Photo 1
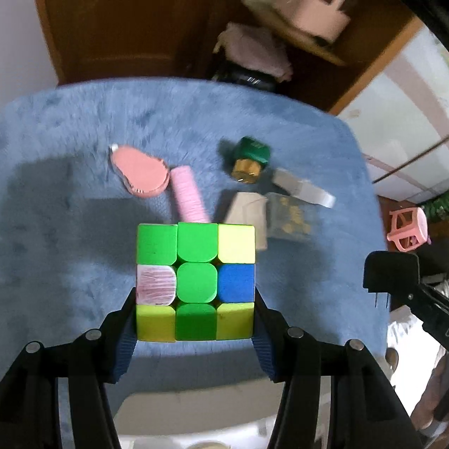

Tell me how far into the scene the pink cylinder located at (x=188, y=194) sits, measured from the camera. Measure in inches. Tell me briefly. Depth: 8.0 inches.
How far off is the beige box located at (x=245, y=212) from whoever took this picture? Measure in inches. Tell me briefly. Estimated at 8.2 inches.
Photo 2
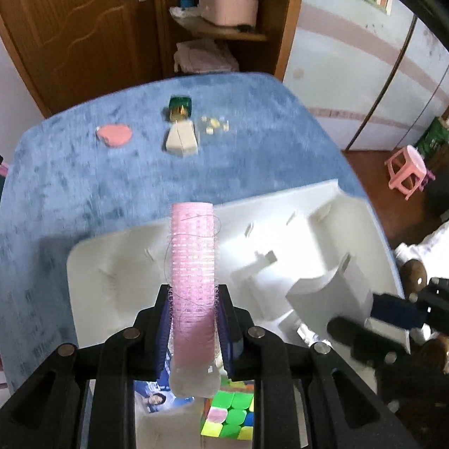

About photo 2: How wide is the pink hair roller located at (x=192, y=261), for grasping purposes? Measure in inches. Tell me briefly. Close to 0.8 inches.
